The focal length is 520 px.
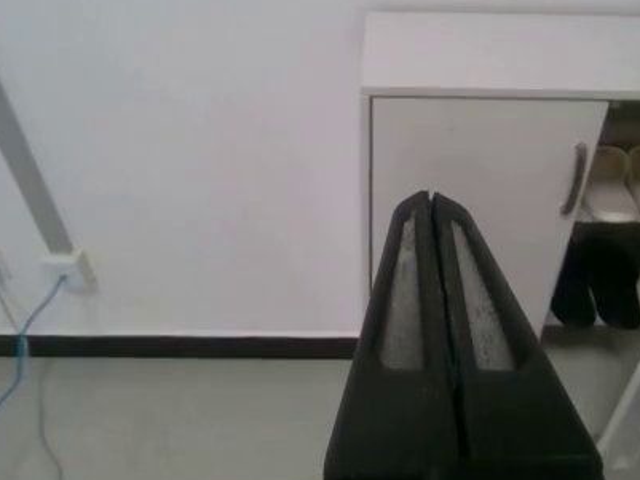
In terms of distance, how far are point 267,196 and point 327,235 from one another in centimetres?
12.2

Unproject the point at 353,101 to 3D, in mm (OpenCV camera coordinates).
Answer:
(50, -197, 744)

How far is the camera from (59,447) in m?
1.03

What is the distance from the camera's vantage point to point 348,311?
1019 mm

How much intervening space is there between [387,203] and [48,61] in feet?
1.73

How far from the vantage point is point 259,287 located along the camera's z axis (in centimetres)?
99.6

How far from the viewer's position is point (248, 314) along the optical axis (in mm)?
1042

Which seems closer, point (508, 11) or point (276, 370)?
point (508, 11)

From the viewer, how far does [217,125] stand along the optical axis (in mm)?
790

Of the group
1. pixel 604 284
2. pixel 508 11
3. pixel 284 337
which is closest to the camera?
pixel 508 11

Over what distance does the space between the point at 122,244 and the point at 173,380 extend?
311 mm

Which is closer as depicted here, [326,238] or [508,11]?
[508,11]

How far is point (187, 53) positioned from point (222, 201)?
0.790 ft

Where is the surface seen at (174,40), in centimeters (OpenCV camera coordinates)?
(-18.8, -26.3, 71.8)

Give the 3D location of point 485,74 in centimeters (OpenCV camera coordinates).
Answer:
(15.4, -15.4, 46.8)

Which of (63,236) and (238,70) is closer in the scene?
(238,70)

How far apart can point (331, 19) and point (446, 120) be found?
0.29m

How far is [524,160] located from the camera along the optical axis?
0.50 metres

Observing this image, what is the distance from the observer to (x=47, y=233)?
3.065ft

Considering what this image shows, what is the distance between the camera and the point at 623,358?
2.844 ft

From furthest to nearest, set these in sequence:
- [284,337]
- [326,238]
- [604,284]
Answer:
[284,337], [326,238], [604,284]

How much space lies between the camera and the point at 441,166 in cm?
50.5

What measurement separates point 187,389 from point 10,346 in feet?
1.25
